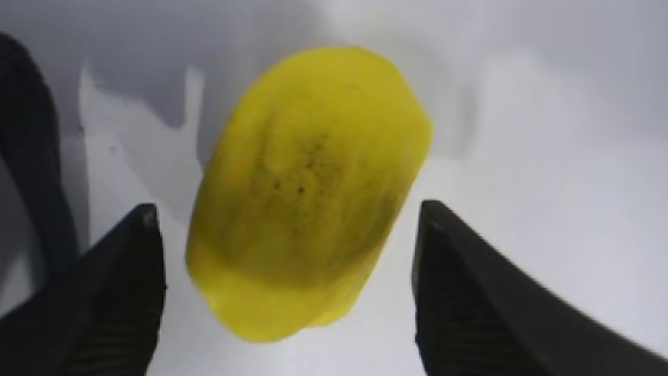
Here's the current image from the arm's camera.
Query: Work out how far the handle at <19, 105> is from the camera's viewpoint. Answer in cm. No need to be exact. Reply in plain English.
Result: The estimated depth of the handle at <19, 105> from the camera is 16 cm.
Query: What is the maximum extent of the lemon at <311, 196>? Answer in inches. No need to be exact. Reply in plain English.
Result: Physically, the lemon at <311, 196> is about 3 in in length.
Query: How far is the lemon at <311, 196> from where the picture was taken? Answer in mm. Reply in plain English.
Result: From the lens, the lemon at <311, 196> is about 111 mm away.
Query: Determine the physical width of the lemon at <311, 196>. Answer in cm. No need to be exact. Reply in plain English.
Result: Edge to edge, the lemon at <311, 196> spans 4 cm.
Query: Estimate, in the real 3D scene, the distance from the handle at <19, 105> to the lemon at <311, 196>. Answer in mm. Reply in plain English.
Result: The distance separating the handle at <19, 105> and the lemon at <311, 196> is roughly 92 mm.
